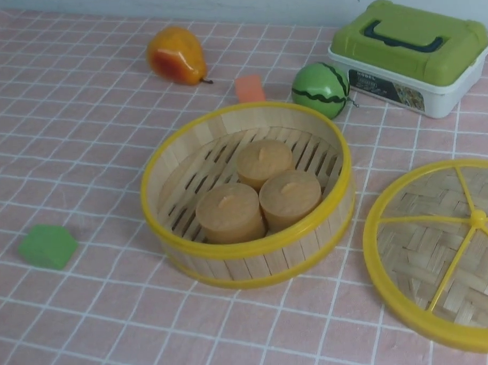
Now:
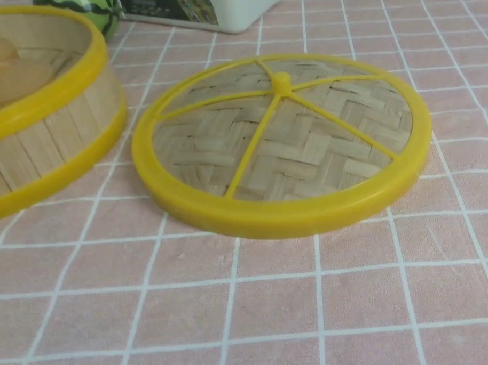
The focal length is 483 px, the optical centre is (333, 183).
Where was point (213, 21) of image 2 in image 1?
[421, 108]
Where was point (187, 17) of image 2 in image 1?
[399, 100]
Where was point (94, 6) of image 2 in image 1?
[335, 97]
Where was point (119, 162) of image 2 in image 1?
[351, 248]
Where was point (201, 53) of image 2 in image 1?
[408, 138]
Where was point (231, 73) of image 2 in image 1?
[436, 183]
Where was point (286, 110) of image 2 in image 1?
[478, 241]
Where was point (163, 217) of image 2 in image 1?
[381, 308]
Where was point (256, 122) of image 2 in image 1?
[454, 250]
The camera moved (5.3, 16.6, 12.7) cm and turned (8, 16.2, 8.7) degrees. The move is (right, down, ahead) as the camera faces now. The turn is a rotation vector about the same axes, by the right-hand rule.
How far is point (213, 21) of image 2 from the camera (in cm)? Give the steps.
In image 1: (421, 108)
Lens distortion: small
Without the rotation = (421, 108) rotated by (-8, -16.2, -8.7) degrees = (276, 175)
Parallax in y = 175 - 21 = 154 px
Pixels from centre = 175 - 183 = -8 px
Depth = (focal length * move down - pixels from centre * move ahead) / parallax = (483 * 16.6 - (-8) * 12.7) / 154 = (8017.8 - (-101.6)) / 154 = 8119.4 / 154 = 52.7 cm
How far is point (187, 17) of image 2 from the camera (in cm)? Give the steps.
In image 1: (399, 100)
Lens distortion: small
Without the rotation = (399, 100) rotated by (-8, -16.2, -8.7) degrees = (254, 170)
Parallax in y = 170 - 17 = 153 px
Pixels from centre = 170 - 183 = -13 px
Depth = (focal length * move down - pixels from centre * move ahead) / parallax = (483 * 16.6 - (-13) * 12.7) / 153 = (8017.8 - (-165.1)) / 153 = 8182.9 / 153 = 53.5 cm
